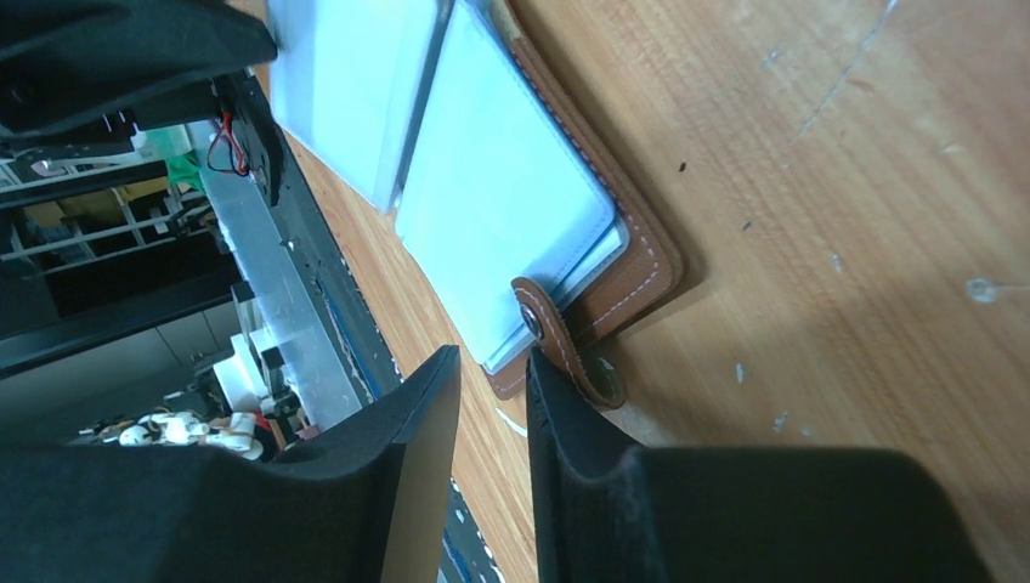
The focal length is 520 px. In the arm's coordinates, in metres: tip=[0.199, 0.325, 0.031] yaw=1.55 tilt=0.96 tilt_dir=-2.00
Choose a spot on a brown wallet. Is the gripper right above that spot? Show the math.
Brown wallet: pixel (641, 276)
Spot straight below the gripper: (507, 348)
Offset right in the image: about 0.043 m
Offset up in the image: about 0.044 m
Image right, in the arm's axes = (cos(yaw), sin(yaw)) = (cos(1.55), sin(1.55)) = (0.021, 1.000)
Image up, in the arm's axes = (-sin(yaw), cos(yaw)) = (-1.000, 0.021)
Move = offset right * image right + offset up * image up = 0.043 * (0.021, 1.000) + 0.044 * (-1.000, 0.021) = (-0.043, 0.044) m
Target = tip + move = (0.199, 0.325) + (-0.043, 0.044) = (0.156, 0.369) m
Distance to move = sqrt((-0.043)^2 + 0.044^2) = 0.062 m
Lined up (within 0.02 m)? 0.062 >= 0.02, so no
